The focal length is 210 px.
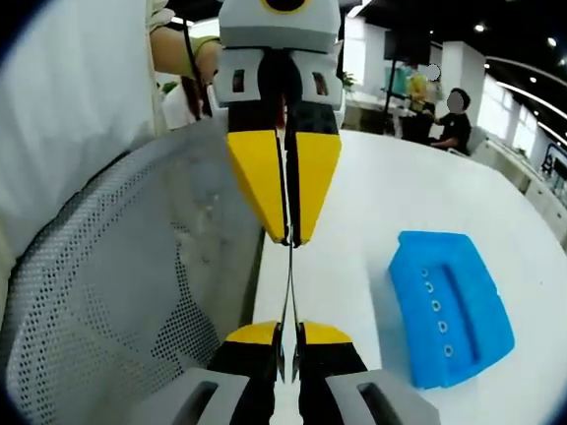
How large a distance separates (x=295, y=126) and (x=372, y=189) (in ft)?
1.06

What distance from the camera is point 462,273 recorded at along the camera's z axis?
7.24 inches

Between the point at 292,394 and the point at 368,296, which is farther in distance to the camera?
the point at 368,296

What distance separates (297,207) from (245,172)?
2.4 centimetres

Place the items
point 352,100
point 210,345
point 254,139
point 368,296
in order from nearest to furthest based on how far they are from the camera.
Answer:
1. point 254,139
2. point 210,345
3. point 368,296
4. point 352,100

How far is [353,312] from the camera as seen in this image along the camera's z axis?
18.2 centimetres

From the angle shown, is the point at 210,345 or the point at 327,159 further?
the point at 210,345

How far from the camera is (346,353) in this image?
6.5 centimetres

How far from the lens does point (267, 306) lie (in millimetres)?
188

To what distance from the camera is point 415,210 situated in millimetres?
320

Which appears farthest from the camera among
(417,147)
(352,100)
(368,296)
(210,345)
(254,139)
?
(352,100)

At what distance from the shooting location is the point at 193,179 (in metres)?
0.20

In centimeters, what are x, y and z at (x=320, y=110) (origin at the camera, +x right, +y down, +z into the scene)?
(1.7, -4.9, 9.0)

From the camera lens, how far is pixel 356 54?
2974mm

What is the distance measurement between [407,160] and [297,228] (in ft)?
1.88

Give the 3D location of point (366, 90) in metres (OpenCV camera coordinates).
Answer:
(1.637, -2.466, 3.384)

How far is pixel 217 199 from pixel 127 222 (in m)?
0.11

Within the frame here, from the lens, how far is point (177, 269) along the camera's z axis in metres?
0.17

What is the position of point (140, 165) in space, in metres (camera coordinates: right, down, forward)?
(-0.128, -0.043, 0.150)

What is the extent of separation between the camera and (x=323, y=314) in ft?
0.59

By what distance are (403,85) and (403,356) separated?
72.52 inches

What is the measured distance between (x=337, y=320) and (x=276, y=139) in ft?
0.56

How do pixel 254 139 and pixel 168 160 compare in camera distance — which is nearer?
pixel 254 139
